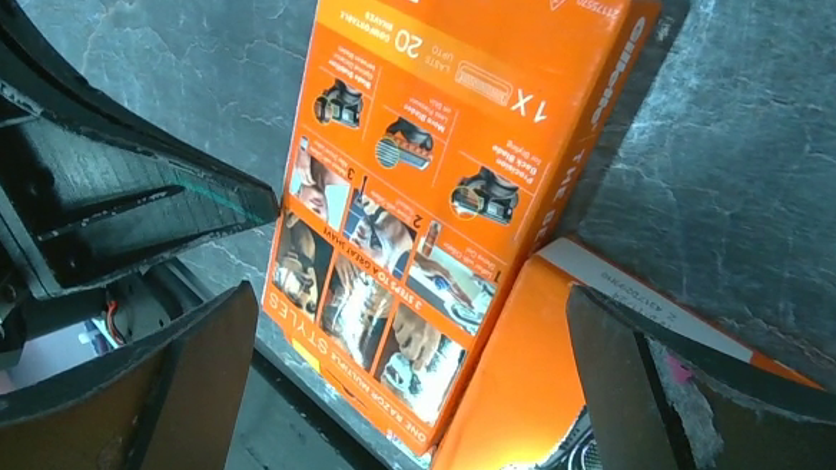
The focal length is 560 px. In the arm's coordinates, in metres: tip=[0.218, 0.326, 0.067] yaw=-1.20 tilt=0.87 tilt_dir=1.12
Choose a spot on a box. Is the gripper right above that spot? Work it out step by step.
Box: at (470, 59)
Spot straight below the gripper: (474, 268)
Gap right in the picture ≈ -0.002 m
Gap up in the picture ≈ 0.062 m
Picture right, in the arm's axes = (cos(yaw), sin(yaw)) = (cos(-1.20), sin(-1.20)) = (0.362, -0.932)
Picture up, in the arm's axes = (-sin(yaw), cos(yaw)) = (0.932, 0.362)
Move = gap right × picture right + gap up × picture up = -0.002 × (0.362, -0.932) + 0.062 × (0.932, 0.362) = (0.057, 0.024) m
New position = tip + move = (0.218, 0.326) + (0.057, 0.024) = (0.275, 0.350) m
Distance to move = √(0.057² + 0.024²) = 0.062 m
Lined up (within 0.02 m)? 0.062 ≥ 0.02, so no
